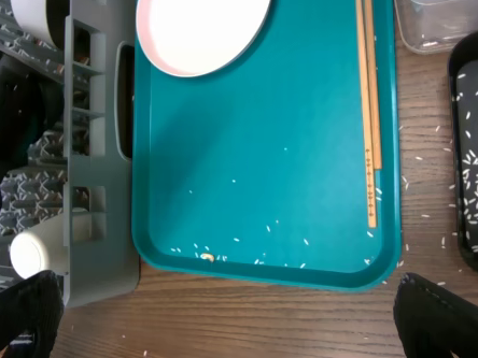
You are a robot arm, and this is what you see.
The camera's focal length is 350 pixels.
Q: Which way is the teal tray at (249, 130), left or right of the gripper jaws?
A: Right.
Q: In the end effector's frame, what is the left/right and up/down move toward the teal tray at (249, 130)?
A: Right 2.3 centimeters, down 5.7 centimeters.
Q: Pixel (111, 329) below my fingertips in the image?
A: Yes.
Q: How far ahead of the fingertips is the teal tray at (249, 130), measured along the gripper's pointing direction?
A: 29.5 centimeters.
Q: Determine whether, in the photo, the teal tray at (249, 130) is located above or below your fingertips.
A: Above.
